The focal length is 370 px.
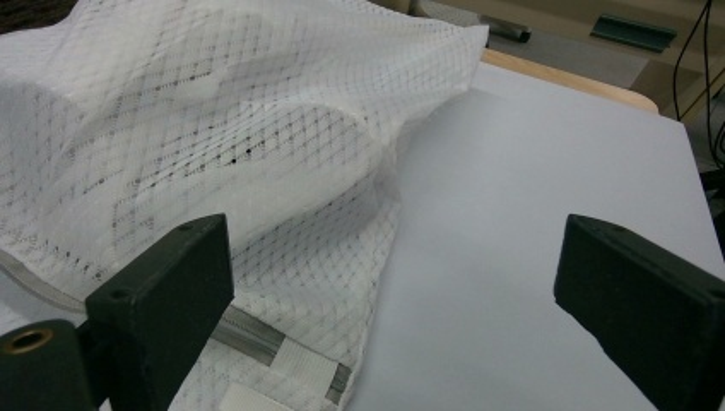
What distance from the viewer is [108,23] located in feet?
0.569

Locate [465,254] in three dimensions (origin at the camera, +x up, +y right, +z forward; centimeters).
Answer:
(-2.7, 5.7, 20.4)

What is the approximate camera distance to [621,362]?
3.05 inches

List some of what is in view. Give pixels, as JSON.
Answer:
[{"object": "mesh bag", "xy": [206, 146]}]

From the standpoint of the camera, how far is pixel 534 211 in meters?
0.231

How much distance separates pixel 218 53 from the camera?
0.577 ft

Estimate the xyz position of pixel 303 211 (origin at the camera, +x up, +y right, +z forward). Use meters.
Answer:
(-0.003, -0.027, 0.172)

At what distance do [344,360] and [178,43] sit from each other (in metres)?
0.159

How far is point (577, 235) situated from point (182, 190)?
14.2 centimetres

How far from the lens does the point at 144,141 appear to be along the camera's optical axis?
156 millimetres

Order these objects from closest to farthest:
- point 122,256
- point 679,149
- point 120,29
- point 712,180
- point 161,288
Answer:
point 161,288
point 122,256
point 120,29
point 679,149
point 712,180

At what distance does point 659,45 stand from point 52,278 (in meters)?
1.484

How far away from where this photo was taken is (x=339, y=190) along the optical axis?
17.7 cm

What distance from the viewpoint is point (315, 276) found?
7.22 inches

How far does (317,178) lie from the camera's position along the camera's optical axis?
173 millimetres

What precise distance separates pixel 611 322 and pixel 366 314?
107mm

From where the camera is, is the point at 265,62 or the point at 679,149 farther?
the point at 679,149

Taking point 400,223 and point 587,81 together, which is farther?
point 587,81
